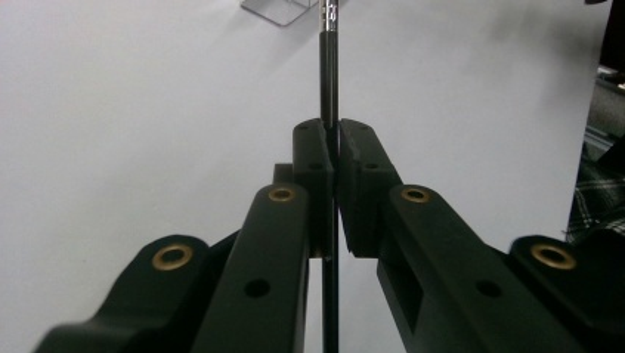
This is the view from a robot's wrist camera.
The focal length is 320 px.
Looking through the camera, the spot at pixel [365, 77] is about 285 millimetres away.
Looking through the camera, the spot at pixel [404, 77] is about 291 millimetres away.
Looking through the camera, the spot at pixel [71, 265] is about 177 millimetres away.
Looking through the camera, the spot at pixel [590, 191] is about 311 millimetres away.
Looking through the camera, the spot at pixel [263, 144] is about 235 millimetres away.
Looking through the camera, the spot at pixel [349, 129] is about 110 millimetres away.
